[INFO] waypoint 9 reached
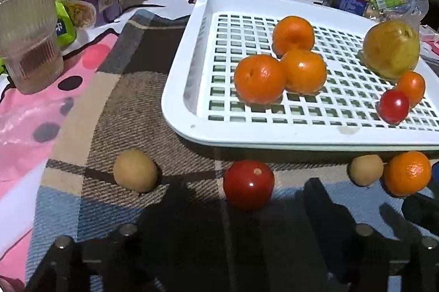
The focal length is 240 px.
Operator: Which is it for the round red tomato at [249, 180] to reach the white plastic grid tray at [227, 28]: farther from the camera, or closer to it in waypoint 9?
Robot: farther
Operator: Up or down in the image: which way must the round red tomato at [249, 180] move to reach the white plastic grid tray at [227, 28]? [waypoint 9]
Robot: up
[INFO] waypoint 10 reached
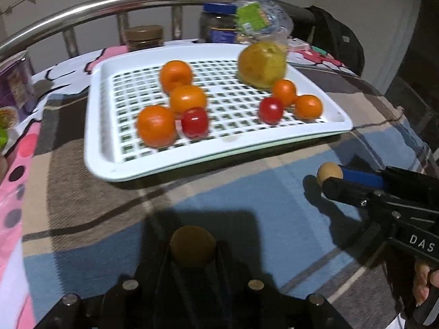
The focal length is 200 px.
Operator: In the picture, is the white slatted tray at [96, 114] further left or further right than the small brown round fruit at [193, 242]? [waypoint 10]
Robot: left
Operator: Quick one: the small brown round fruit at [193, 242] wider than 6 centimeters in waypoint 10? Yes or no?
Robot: No.
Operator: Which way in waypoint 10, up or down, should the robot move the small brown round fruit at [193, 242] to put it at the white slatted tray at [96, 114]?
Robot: up
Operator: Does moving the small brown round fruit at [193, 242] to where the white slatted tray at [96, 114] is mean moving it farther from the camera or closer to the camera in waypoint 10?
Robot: farther
